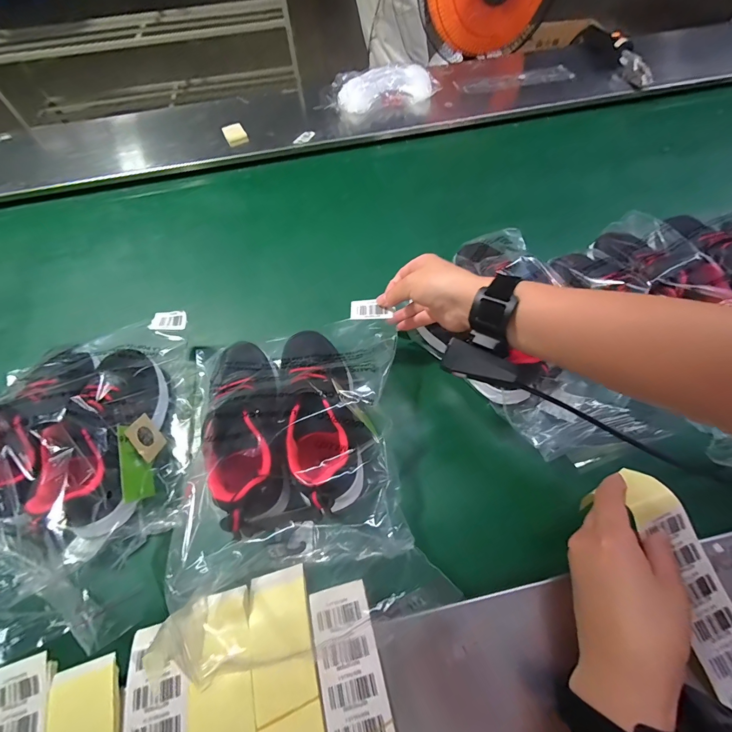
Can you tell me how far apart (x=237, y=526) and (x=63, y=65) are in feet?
8.17

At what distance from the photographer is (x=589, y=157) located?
67.3 centimetres

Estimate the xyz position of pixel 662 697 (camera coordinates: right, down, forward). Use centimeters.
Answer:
(18.1, 20.2, 21.1)

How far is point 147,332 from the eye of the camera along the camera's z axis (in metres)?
0.43

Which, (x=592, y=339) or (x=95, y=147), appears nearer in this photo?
(x=592, y=339)

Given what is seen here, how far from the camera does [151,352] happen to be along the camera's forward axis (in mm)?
418

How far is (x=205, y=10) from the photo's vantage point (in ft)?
4.06

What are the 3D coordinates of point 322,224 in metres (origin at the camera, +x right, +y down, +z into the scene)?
(-0.073, -0.236, 0.577)

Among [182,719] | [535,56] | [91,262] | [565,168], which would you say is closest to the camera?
[182,719]

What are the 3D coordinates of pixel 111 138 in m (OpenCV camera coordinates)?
(-1.207, -1.079, 1.639)

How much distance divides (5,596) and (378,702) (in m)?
0.35

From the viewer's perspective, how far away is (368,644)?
0.960ft

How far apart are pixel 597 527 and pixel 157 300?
59.1cm

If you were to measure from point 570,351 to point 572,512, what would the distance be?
19.1cm

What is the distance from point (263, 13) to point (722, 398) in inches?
70.10

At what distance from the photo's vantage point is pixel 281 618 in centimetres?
30.9

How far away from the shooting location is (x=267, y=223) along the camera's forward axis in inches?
23.05

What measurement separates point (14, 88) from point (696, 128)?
2.49 m

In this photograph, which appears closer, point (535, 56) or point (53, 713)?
point (53, 713)

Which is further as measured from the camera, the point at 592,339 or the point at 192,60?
the point at 192,60

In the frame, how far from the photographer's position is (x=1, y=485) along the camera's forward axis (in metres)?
0.33

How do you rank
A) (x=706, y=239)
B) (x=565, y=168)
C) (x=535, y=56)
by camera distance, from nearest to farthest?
(x=706, y=239) < (x=565, y=168) < (x=535, y=56)

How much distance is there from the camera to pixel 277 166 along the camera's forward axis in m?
0.67
